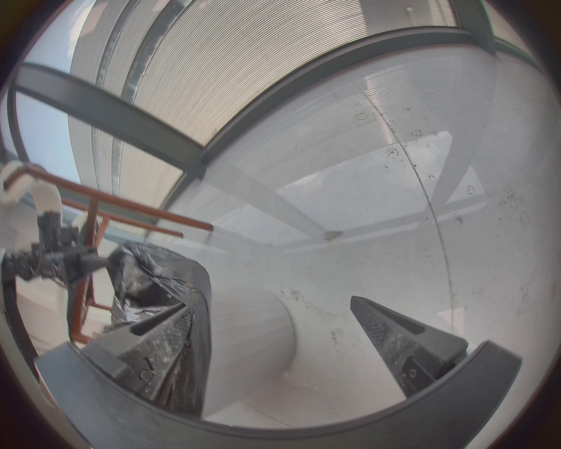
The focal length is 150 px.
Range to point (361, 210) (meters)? 0.232 m.
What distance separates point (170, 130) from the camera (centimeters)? 60.6 cm.
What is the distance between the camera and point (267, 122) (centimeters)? 51.2 cm.
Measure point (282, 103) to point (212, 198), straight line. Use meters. 0.474 m.
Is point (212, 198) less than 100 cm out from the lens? Yes.
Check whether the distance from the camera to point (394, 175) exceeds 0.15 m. Yes.
